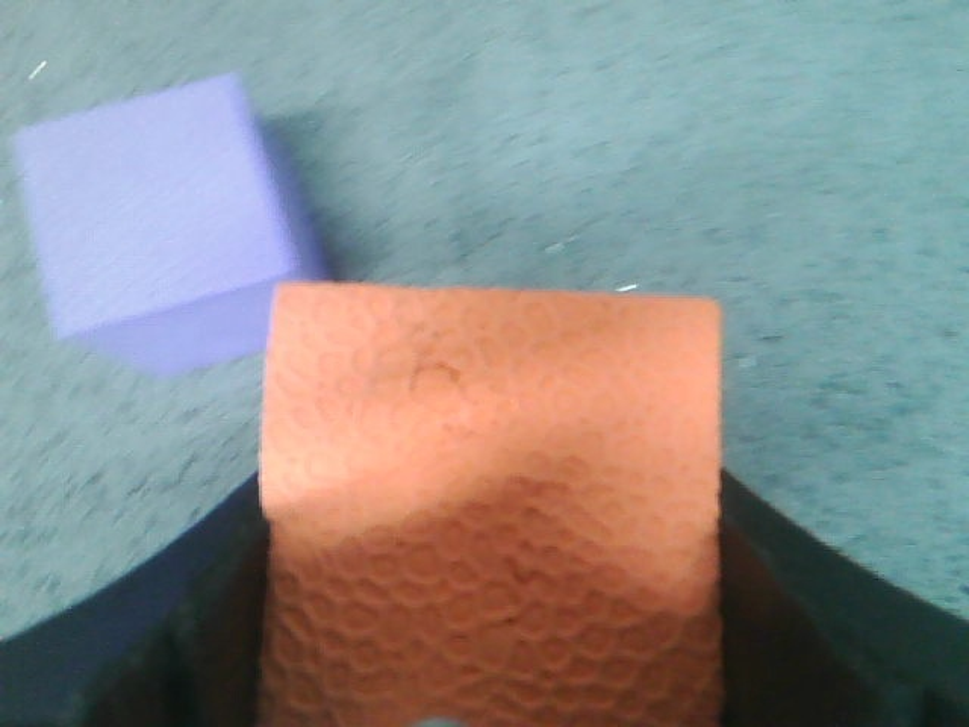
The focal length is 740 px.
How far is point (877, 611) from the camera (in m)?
0.070
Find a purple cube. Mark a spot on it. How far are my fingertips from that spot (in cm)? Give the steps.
Where the fingertips would meet: at (482, 545), depth ≈ 11.6 cm
Purple cube: at (170, 220), depth ≈ 18.6 cm
Ahead = object depth - fingertip depth = 18.6 - 11.6 = 7.0 cm
Right of the fingertips ≈ -7.7 cm
Down from the fingertips ≈ -6.1 cm
Total distance = sqrt(ahead^2 + right^2 + down^2) = sqrt(7.0^2 + (-7.7)^2 + (-6.1)^2) = 12.1 cm
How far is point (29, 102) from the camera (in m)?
0.262
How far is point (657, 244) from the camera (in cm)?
24.8
